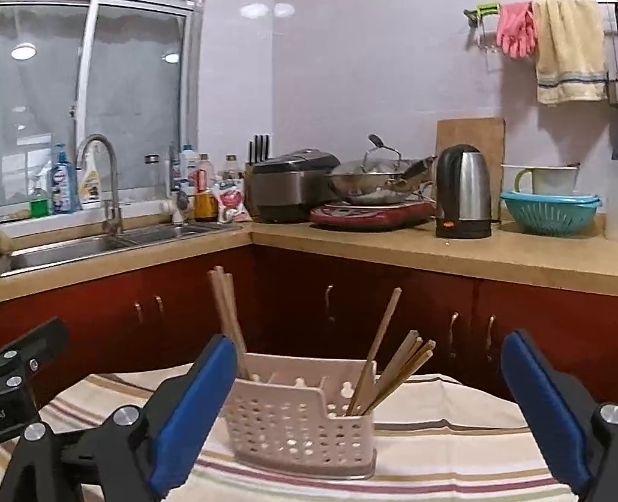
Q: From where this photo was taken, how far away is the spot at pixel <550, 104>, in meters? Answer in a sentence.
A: In this image, the depth of the spot at pixel <550, 104> is roughly 0.901 m.
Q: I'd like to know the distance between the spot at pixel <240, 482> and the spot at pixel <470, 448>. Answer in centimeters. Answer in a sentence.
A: As the crow flies, the spot at pixel <240, 482> to the spot at pixel <470, 448> is 30.6 cm.
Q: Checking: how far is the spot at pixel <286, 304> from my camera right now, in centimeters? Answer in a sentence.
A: In this image, the depth of the spot at pixel <286, 304> is roughly 113.0 cm.
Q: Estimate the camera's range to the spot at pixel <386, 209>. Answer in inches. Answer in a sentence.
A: In camera coordinates, the spot at pixel <386, 209> has a depth of 40.6 in.
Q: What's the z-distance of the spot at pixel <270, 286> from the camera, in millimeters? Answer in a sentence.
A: The camera is separated from the spot at pixel <270, 286> by 1174 mm.
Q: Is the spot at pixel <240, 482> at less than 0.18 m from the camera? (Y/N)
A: N.
